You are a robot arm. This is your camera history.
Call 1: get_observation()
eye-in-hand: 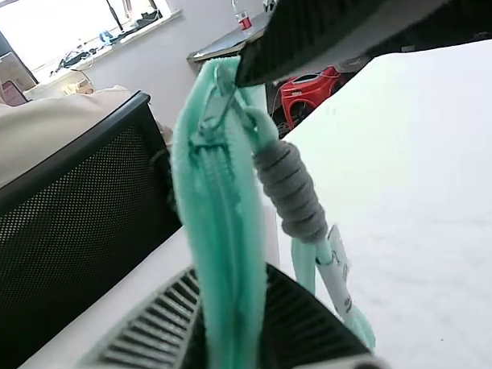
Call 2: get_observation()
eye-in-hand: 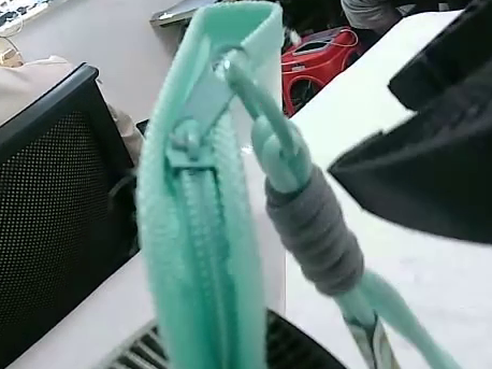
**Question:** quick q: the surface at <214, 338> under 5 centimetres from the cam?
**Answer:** Nope.

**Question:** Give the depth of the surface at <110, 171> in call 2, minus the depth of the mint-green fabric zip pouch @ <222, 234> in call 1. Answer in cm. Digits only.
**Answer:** 45.7

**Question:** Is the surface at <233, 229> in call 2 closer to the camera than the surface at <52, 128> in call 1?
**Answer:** Yep.

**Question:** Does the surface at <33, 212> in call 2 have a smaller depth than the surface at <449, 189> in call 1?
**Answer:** Nope.

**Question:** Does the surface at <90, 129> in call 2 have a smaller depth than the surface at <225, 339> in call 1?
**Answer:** Nope.

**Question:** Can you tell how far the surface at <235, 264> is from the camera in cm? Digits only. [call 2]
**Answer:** 9.6

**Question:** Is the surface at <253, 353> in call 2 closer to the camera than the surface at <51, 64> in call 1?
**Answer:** Yep.

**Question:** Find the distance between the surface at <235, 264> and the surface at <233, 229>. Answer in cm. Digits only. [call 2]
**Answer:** 0.7

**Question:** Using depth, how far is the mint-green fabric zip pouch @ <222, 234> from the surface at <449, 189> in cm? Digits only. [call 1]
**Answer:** 27.3

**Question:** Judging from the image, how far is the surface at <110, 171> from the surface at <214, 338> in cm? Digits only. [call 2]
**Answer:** 48.8

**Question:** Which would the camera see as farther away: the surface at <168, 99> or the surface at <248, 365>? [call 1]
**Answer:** surface at <168, 99>

